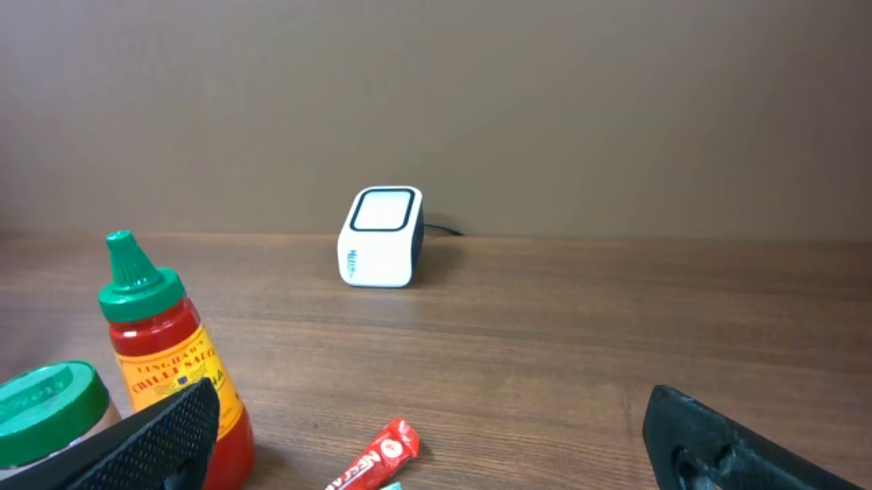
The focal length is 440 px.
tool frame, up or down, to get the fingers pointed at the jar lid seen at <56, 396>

Go down.

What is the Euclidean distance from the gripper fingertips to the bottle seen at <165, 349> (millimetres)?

Distance is 207 millimeters.

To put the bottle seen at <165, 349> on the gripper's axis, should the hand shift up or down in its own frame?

You'd move down.

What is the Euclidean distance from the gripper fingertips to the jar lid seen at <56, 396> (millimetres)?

Distance is 291 millimeters.

